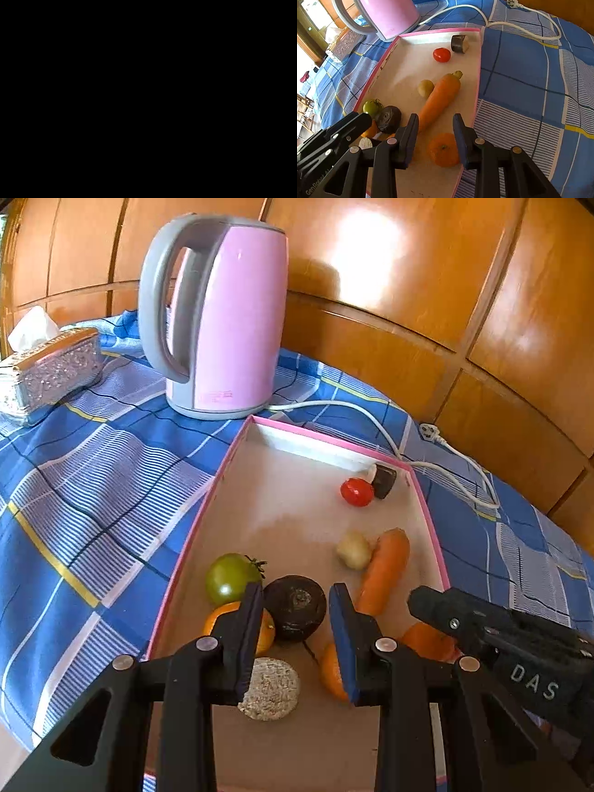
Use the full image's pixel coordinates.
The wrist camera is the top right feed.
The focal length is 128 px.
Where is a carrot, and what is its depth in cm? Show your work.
Pixel: (440, 97)
Edge pixels: (419, 132), (458, 70)
Apparent span = √((458 - 419)² + (132 - 70)²) = 73 px
Real span ≈ 10.0 cm
Depth = focal length · real span / apparent span = 128 · 10.0 / 73 = 17.5 cm
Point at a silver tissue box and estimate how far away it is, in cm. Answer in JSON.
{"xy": [343, 44], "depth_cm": 39.4}
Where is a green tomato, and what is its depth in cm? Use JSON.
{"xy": [371, 107], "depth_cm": 17.8}
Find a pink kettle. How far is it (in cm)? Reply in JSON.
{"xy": [378, 0], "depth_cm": 24.0}
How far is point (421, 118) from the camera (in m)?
0.157
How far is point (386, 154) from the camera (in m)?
0.062
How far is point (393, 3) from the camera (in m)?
0.261
